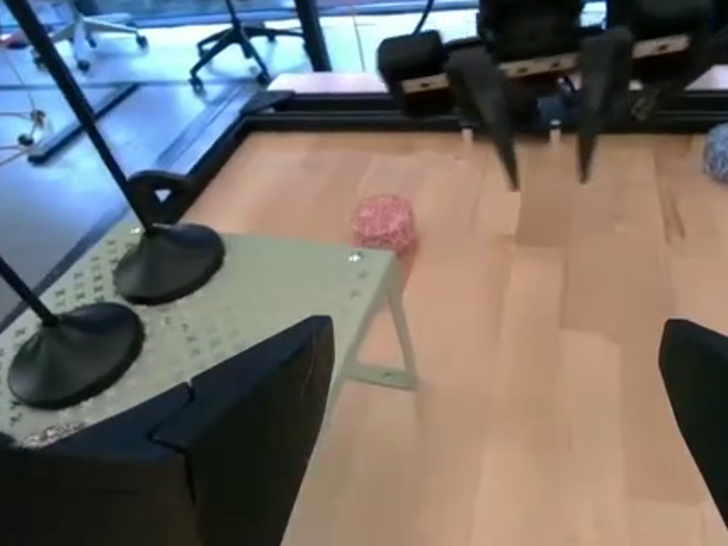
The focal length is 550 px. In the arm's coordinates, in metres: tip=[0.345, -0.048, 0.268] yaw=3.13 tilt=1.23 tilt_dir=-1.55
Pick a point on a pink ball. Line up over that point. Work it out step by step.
Pink ball: at (383, 221)
Spot straight below the gripper: below the picture
Gap right in the picture ≈ -0.088 m
Gap up in the picture ≈ 0.350 m
Picture right, in the arm's axes = (cos(yaw), sin(yaw)) = (cos(3.13), sin(3.13)) = (-1.000, 0.012)
Picture up, in the arm's axes = (-sin(yaw), cos(yaw)) = (-0.012, -1.000)
Move = gap right · picture right + gap up · picture up = -0.088 · (-1.000, 0.012) + 0.350 · (-0.012, -1.000) = (0.084, -0.351) m
New position = tip + move = (0.345, -0.048) + (0.084, -0.351) = (0.429, -0.399) m
Length of the move = √(0.084² + (-0.351)²) = 0.361 m
Lined up before the move (within 0.02 m)? 0.361 ≥ 0.02, so no
